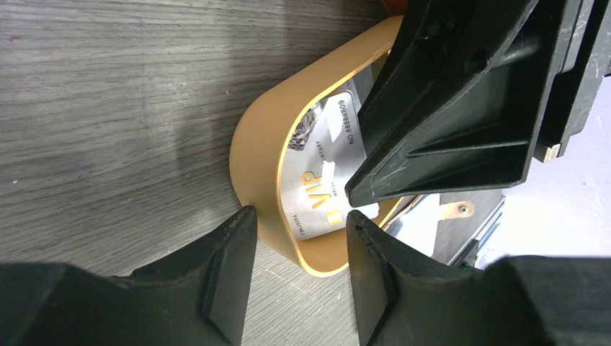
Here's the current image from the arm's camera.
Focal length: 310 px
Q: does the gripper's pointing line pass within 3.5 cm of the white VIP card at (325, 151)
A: Yep
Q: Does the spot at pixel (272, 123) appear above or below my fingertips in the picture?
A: Above
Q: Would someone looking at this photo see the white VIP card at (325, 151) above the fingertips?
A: Yep
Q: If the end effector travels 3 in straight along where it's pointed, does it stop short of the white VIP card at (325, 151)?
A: Nope
